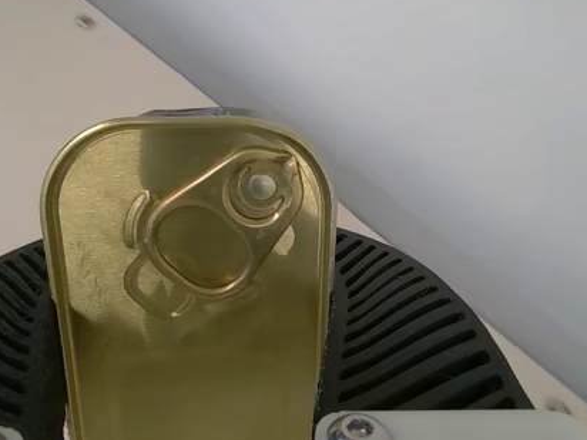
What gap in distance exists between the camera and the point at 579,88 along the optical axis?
28.6 cm

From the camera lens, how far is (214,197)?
92 millimetres

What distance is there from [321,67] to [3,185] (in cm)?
22.0

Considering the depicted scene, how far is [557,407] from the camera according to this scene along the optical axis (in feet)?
1.012

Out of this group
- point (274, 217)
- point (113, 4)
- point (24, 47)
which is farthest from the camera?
point (113, 4)

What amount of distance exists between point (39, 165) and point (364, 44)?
218mm

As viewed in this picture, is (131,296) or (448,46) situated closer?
(131,296)

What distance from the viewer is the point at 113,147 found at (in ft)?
0.293

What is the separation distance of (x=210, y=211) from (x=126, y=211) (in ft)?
0.046

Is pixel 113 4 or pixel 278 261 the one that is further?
pixel 113 4

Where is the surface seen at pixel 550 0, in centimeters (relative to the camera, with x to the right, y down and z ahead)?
(12.1, -10.3, 27.4)

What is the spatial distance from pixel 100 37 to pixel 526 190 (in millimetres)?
321

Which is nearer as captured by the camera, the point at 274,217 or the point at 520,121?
the point at 274,217

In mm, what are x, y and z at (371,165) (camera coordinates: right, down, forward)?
(53, -37, 393)

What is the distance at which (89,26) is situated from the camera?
0.428 metres

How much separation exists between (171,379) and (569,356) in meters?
0.331

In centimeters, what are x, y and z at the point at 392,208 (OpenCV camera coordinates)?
(6.8, -0.8, 39.7)

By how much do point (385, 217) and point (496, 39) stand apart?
0.144 meters

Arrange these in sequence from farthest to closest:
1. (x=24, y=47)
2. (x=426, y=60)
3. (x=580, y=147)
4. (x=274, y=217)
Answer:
(x=24, y=47) → (x=426, y=60) → (x=580, y=147) → (x=274, y=217)

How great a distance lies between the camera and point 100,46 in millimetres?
417

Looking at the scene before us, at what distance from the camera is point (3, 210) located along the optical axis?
1.040 feet

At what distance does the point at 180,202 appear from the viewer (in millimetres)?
92

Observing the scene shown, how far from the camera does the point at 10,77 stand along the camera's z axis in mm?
382
